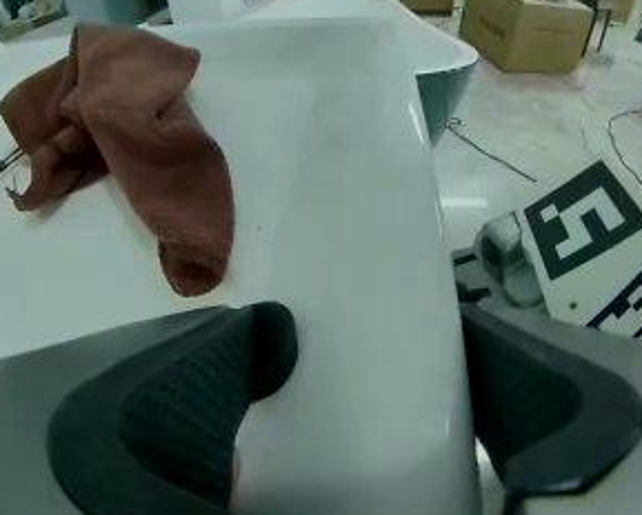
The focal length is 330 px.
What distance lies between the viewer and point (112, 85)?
0.471ft

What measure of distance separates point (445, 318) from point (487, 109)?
1780 mm

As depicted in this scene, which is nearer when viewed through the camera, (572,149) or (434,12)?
(572,149)

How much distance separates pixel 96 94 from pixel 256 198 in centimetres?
10.1

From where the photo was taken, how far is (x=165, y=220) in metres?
0.128

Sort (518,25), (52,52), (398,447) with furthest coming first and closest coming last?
1. (518,25)
2. (52,52)
3. (398,447)

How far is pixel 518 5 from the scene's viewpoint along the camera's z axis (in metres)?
1.384

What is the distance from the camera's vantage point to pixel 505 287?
6.85 inches

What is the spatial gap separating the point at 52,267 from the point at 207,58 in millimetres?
182

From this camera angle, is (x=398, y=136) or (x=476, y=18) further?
(x=476, y=18)

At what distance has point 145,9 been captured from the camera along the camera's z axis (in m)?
1.064

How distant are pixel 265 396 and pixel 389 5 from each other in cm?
131.0

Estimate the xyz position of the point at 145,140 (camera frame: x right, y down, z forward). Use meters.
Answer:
(-0.078, -0.047, 0.133)

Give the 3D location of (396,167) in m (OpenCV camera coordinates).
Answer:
(0.029, -0.034, 0.125)

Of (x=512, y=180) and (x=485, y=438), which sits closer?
(x=485, y=438)

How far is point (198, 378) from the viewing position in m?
0.077

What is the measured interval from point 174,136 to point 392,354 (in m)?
0.120

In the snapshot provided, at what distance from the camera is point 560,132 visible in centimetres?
134.4

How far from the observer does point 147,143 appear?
0.438 feet

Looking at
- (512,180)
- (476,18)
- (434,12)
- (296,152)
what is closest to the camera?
(296,152)

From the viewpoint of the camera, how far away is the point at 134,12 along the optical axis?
3.377 feet

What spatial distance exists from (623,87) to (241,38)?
265.6cm

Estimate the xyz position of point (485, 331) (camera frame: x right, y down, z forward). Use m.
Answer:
(0.040, 0.020, 0.081)
